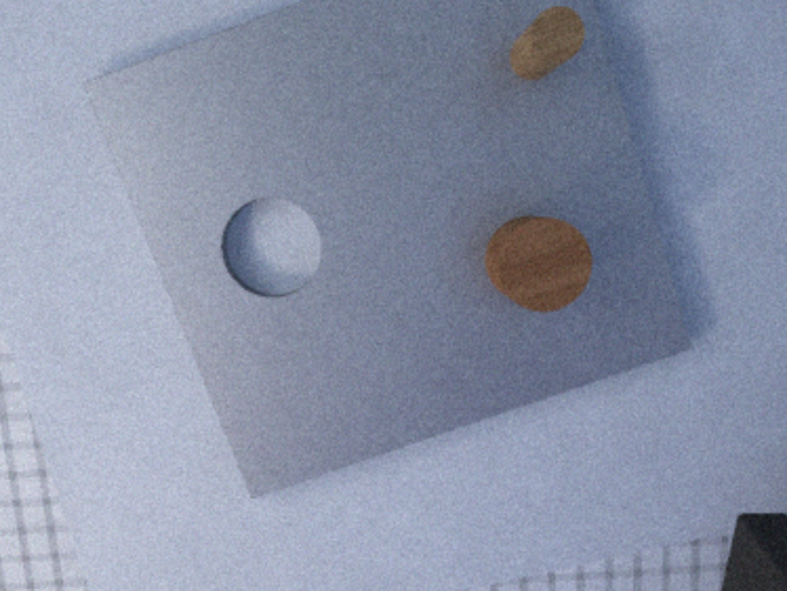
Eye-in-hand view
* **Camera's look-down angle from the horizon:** 83 degrees
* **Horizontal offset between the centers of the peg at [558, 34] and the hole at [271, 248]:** 5 inches
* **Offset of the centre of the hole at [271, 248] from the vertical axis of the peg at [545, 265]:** 4 inches
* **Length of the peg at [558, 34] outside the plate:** 2 inches
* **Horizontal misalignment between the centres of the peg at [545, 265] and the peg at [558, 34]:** 3 inches
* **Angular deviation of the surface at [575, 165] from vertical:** 90 degrees
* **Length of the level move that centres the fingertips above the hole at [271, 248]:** 2 inches
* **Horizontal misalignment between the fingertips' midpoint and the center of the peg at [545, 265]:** 3 inches
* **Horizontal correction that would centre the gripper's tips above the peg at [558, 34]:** 5 inches
